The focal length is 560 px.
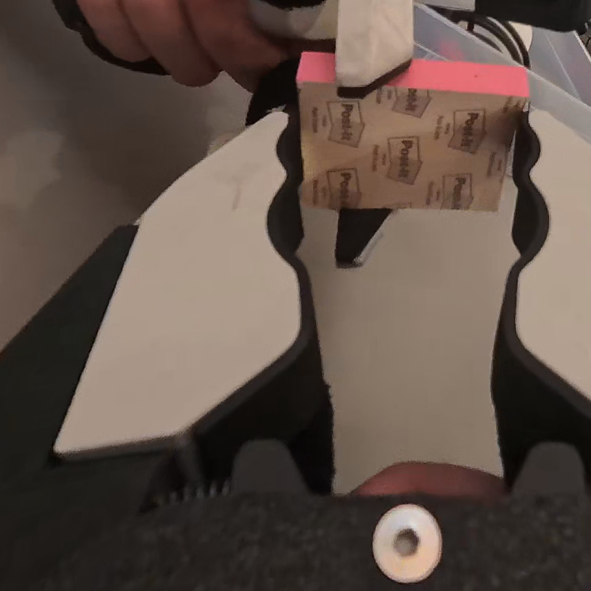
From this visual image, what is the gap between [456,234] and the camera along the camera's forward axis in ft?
1.232

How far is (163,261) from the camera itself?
3.57 inches

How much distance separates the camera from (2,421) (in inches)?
3.00

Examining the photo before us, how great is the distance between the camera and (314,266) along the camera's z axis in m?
0.293

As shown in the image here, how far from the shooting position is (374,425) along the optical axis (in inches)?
10.80

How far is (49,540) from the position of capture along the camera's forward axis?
0.066 metres

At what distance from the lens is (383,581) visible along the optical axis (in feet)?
0.177

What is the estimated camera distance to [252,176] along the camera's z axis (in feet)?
0.337

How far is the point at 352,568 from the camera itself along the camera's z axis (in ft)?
0.179

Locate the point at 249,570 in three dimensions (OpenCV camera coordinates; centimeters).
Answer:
(-0.3, 2.2, 5.6)
